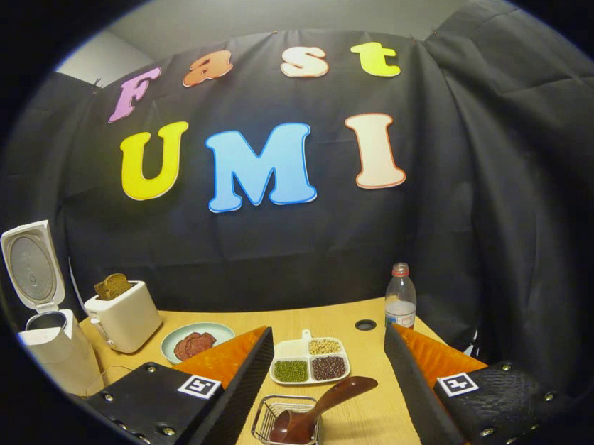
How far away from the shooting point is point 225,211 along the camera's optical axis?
71.7 centimetres

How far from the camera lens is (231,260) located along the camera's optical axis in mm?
714

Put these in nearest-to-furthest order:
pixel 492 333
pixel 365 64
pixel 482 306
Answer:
1. pixel 492 333
2. pixel 482 306
3. pixel 365 64

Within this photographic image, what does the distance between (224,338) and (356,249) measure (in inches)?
19.30

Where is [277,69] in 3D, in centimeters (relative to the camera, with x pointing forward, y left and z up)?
(71.8, 10.5, 69.3)

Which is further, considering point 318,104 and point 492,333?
point 318,104

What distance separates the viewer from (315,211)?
2.305 ft

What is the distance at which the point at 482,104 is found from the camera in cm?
49.6

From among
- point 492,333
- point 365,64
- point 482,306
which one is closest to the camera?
point 492,333

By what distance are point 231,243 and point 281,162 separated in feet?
1.091

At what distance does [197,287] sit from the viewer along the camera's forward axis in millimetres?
718

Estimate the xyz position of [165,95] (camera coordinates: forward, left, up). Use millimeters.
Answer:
(716, 594, 625)

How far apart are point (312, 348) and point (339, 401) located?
0.321 metres

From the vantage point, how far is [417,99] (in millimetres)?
677

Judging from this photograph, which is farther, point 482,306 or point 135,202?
point 135,202

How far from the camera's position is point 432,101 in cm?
64.3

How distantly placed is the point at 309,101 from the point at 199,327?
89.3cm

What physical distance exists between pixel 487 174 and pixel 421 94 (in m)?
0.450

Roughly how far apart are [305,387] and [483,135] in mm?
935

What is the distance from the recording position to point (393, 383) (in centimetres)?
27.0

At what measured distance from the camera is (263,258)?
27.93 inches

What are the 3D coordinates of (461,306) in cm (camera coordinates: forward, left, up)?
(57.2, -54.7, -32.4)
